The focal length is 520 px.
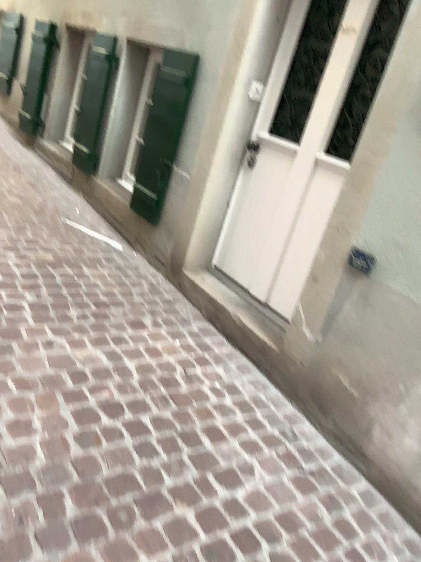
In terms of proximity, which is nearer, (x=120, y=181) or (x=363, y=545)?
(x=363, y=545)

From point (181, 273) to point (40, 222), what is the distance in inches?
40.5

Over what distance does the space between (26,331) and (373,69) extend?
1833mm

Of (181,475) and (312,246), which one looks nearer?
(181,475)

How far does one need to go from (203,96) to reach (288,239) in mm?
950

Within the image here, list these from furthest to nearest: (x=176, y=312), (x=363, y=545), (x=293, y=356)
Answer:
(x=176, y=312) → (x=293, y=356) → (x=363, y=545)

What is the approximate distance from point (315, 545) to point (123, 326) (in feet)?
4.28

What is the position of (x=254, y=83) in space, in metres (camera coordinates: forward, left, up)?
(2.81, -0.24, 1.07)

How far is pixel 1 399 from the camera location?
70.9 inches

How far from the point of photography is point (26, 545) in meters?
1.35

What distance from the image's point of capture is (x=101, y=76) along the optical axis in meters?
4.00

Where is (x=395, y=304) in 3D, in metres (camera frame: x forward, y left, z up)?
(1.96, -0.70, -0.09)

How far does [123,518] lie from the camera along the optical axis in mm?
1533

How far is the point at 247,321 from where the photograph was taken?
2.67 m

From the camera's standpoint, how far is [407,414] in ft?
6.26

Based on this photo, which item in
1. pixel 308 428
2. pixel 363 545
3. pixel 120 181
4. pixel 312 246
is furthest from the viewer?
pixel 120 181

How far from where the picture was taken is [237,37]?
2.71 meters

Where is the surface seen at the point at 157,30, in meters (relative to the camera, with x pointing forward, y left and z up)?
(3.37, 0.35, 1.64)

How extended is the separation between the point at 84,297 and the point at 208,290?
680 millimetres

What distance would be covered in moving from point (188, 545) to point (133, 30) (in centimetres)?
334

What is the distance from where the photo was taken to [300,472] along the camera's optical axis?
1.97 meters

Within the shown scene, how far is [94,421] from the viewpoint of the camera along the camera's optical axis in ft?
6.06
